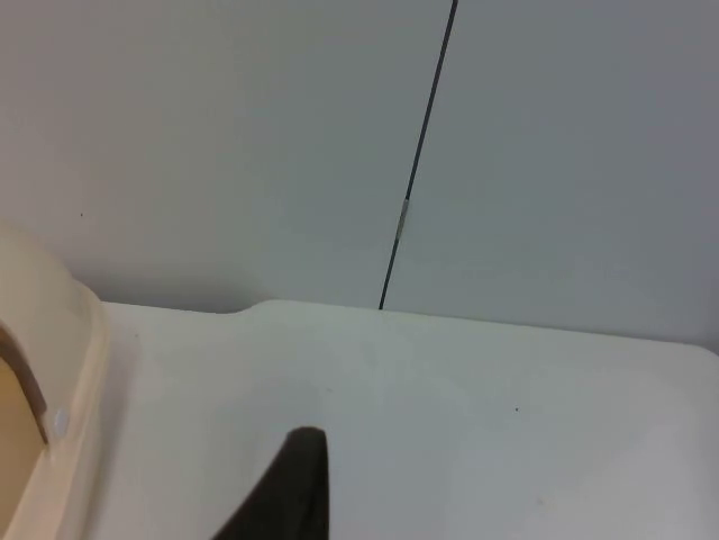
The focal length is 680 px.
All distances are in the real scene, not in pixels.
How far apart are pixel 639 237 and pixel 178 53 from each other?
0.444 metres

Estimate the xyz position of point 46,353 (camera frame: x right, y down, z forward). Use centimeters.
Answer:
(-17.2, 3.6, 38.2)

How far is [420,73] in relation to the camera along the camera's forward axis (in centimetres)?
53.0

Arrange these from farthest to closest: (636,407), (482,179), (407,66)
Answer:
1. (636,407)
2. (482,179)
3. (407,66)

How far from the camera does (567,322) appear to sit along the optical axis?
743mm

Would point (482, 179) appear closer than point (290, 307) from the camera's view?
Yes

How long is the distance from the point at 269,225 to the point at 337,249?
71 millimetres

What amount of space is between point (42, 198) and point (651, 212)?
1.812 feet

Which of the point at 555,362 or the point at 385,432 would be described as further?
the point at 555,362

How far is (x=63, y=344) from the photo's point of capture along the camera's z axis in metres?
0.410

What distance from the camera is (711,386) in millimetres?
722

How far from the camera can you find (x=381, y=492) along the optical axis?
0.565 m

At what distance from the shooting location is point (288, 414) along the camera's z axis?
1.996ft

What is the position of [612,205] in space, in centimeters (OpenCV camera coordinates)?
(23.1, -7.6, 62.7)

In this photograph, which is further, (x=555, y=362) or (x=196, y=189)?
(x=555, y=362)

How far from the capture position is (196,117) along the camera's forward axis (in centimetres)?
56.0

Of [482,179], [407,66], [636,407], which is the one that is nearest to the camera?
[407,66]

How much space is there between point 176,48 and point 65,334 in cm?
23.5

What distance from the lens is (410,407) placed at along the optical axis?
635mm

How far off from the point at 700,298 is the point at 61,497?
2.058 ft

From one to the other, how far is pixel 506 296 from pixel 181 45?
0.396m

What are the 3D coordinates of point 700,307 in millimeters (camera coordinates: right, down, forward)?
(360, 19, 728)

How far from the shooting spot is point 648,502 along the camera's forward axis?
1.967 feet
